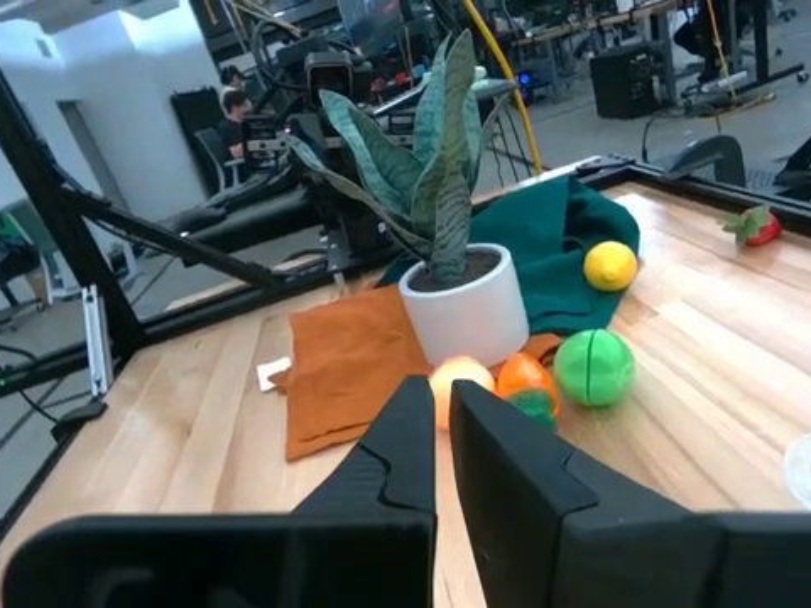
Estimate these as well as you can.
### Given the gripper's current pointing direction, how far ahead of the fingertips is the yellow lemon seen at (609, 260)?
about 36.5 cm

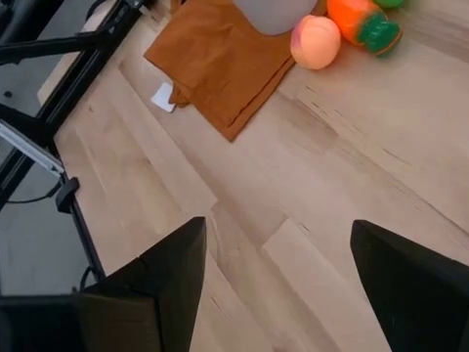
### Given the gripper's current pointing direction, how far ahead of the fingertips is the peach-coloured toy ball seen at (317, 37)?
about 23.9 cm

